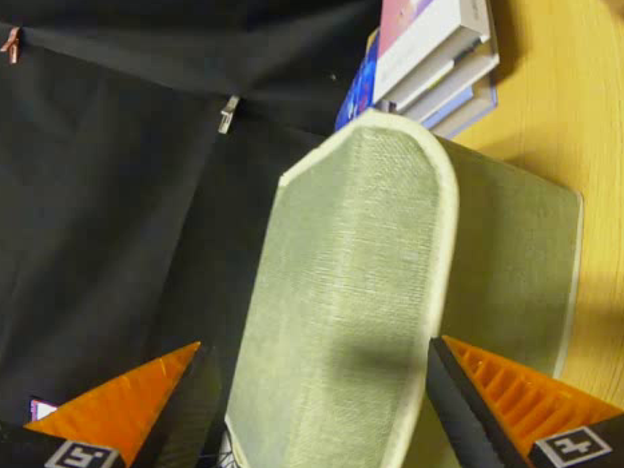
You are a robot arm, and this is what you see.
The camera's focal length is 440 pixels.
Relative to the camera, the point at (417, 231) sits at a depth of 0.188 m.
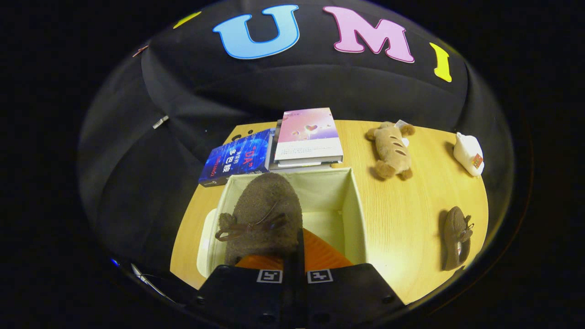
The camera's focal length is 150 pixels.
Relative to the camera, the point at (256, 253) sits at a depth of 0.095 m.
